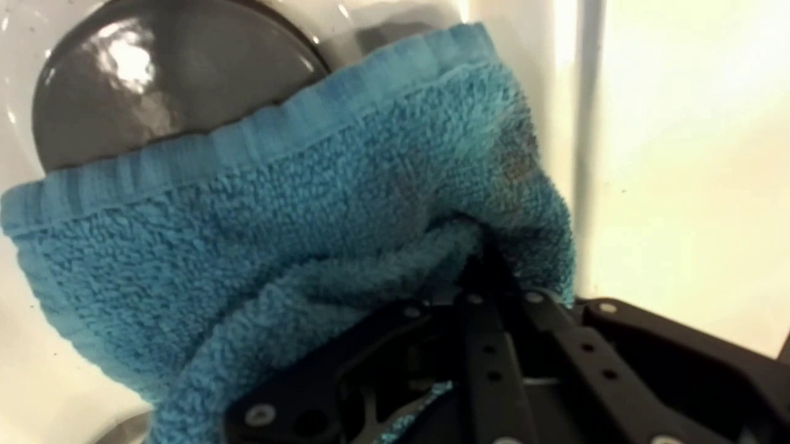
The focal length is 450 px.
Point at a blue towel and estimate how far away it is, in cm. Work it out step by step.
Position in the image: (215, 245)
Endpoints: (62, 335), (537, 155)
Size in the image = √((537 − 62)² + (335 − 155)²) = 508 px
Physical size ≈ 14.1 cm
Distance from the camera = focal length × physical size ÷ size in the image = 450 × 14.1 ÷ 508 = 12.5 cm
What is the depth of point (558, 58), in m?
0.154
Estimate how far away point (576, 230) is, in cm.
19.5
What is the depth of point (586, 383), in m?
0.087
